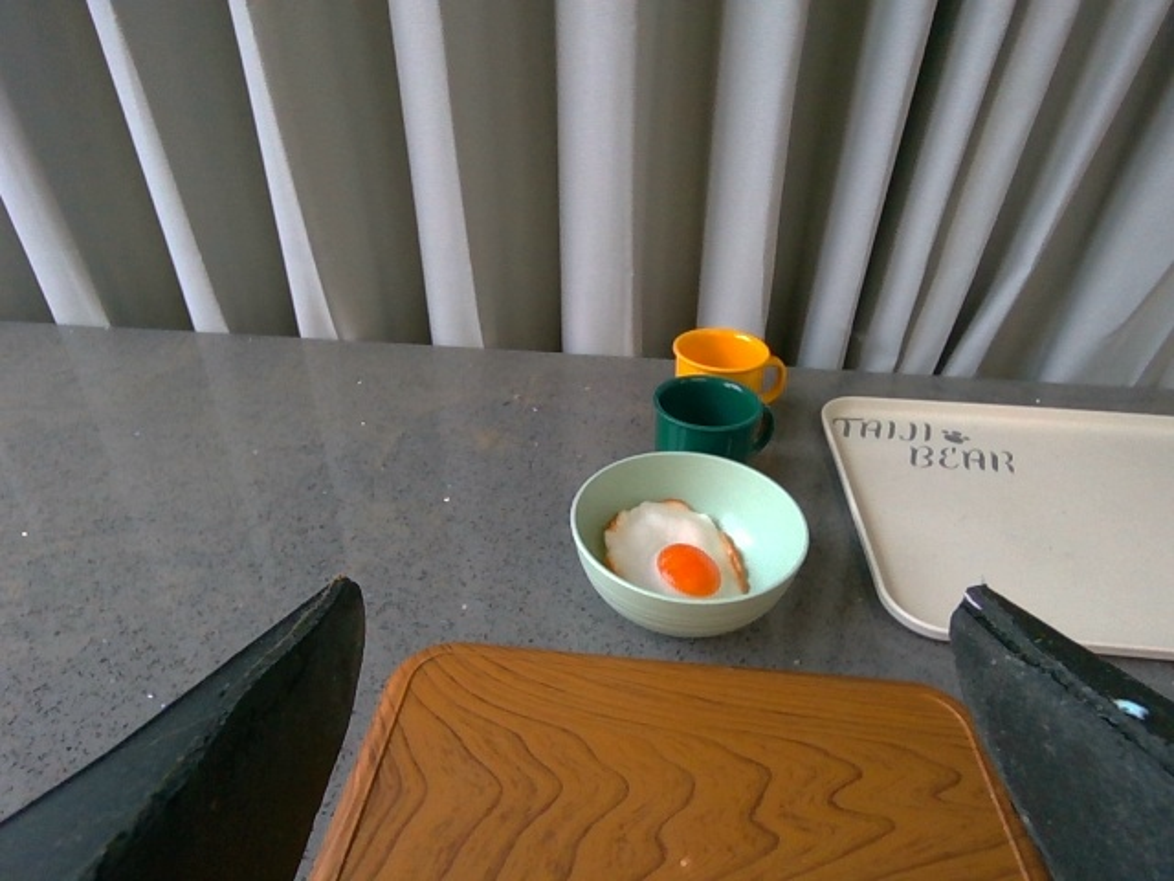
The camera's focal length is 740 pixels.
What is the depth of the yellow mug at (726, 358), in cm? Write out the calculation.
True span ≈ 9.8 cm
Endpoints: (674, 342), (786, 377)
Span in pixels = √((786 − 674)² + (377 − 342)²) = 117 px
Depth = focal length × true span / span in pixels = 740 × 9.8 / 117 = 62.0 cm
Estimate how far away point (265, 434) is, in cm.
58.6
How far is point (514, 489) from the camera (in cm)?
52.4
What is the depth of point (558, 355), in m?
0.715
